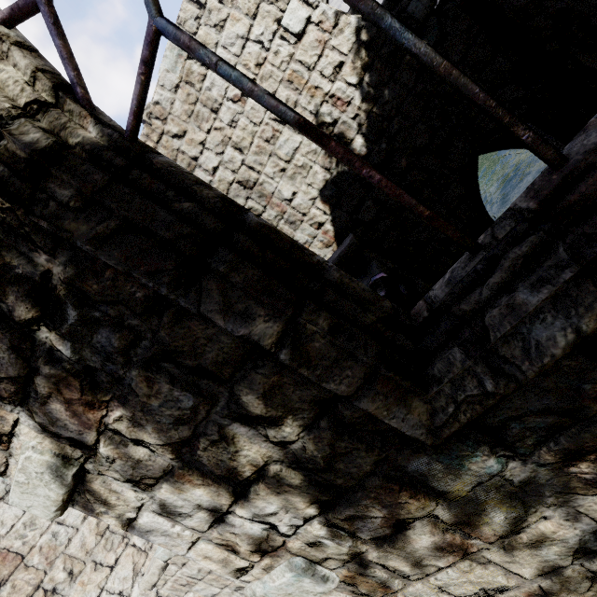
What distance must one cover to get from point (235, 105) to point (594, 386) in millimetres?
6498

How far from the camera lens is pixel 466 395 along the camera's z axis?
1.14 m

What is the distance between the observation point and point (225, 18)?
16.9 feet

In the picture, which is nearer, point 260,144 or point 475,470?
point 475,470

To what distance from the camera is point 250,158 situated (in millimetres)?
6055

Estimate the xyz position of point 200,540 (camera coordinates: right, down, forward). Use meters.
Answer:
(-0.63, 1.55, 1.92)

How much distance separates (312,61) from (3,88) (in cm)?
565

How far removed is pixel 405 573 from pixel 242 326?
75.8 inches

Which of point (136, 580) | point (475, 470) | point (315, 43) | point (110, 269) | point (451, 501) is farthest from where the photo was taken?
point (136, 580)

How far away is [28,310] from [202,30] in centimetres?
623

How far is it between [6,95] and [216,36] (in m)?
5.84

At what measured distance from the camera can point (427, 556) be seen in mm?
1709

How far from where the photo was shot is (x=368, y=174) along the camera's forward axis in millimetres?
1066

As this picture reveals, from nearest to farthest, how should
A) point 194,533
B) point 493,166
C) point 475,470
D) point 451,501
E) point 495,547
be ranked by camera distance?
point 475,470, point 451,501, point 495,547, point 194,533, point 493,166

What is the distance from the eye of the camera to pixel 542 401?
3.83 ft

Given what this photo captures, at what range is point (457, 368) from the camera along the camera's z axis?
1115 mm

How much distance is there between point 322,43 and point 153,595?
34.3 feet

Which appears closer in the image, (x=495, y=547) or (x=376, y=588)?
(x=495, y=547)

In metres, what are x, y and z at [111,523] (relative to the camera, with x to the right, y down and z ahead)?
(-1.22, 1.47, 1.95)

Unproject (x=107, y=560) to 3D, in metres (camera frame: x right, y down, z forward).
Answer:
(-3.58, 4.91, 5.60)

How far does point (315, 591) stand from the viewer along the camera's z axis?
1.93 m

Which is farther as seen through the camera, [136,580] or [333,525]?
[136,580]

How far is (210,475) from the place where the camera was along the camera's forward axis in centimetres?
161
